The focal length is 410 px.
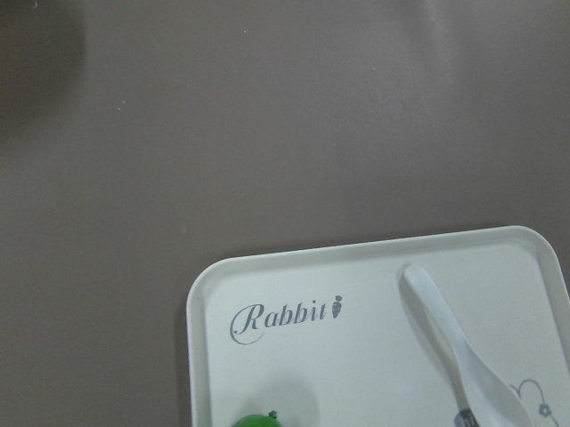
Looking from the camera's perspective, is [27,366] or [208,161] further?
[208,161]

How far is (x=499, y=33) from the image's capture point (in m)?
0.41

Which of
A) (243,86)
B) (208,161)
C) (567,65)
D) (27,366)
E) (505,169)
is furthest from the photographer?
(567,65)

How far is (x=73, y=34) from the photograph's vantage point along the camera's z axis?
325mm

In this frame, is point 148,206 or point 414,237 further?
point 414,237

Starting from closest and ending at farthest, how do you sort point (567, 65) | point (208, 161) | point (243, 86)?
point (208, 161), point (243, 86), point (567, 65)

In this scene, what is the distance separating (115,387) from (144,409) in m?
0.02

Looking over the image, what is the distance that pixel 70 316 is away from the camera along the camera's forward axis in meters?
0.27

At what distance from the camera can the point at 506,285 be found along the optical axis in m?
0.34

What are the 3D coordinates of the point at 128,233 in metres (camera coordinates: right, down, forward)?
(-0.111, 0.012, 0.293)

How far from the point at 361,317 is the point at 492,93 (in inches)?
9.65

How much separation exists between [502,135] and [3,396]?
1.415ft

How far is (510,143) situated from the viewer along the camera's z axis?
37.3 centimetres

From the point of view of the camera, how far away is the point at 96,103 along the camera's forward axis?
31.4cm

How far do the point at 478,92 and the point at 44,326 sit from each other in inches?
15.74

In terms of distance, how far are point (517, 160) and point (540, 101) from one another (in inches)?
2.83

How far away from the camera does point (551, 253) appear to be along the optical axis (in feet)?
1.14

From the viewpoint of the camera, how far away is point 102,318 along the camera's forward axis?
276mm

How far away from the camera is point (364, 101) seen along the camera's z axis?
0.36 meters

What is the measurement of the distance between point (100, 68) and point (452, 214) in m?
0.31

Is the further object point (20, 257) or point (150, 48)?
point (150, 48)

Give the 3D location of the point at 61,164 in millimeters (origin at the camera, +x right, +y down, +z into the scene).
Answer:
(-161, -37, 297)

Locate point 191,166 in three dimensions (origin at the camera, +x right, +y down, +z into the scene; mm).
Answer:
(-72, -37, 314)
